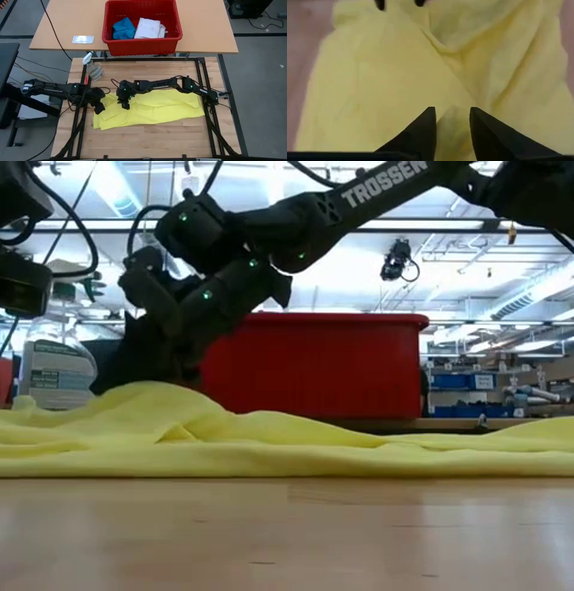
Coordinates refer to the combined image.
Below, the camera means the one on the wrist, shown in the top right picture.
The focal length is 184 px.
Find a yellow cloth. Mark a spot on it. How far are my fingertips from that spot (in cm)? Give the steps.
Where the fingertips would meet: at (450, 114), depth ~ 10.9 cm
Yellow cloth: at (449, 111), depth ~ 16.3 cm
Ahead = object depth - fingertip depth = 16.3 - 10.9 = 5.4 cm
Right of the fingertips ~ 0.4 cm
Down from the fingertips ~ 0.7 cm
Total distance = sqrt(ahead**2 + right**2 + down**2) = sqrt(5.4**2 + 0.4**2 + 0.7**2) = 5.5 cm
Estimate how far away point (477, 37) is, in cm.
18.7
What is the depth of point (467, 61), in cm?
18.7
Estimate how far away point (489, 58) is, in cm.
17.8
